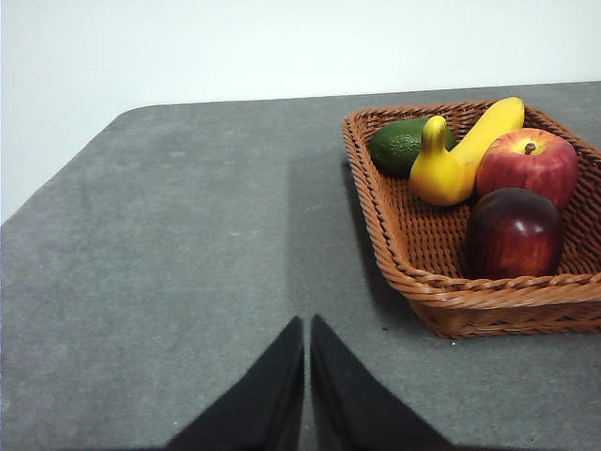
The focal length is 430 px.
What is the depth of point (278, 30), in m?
0.647
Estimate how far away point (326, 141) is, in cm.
54.3
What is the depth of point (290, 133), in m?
0.572
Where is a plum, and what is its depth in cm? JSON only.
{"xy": [516, 233], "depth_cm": 25.5}
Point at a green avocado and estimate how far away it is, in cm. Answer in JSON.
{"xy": [402, 145], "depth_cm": 40.0}
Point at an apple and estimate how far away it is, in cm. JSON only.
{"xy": [529, 163], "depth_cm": 30.5}
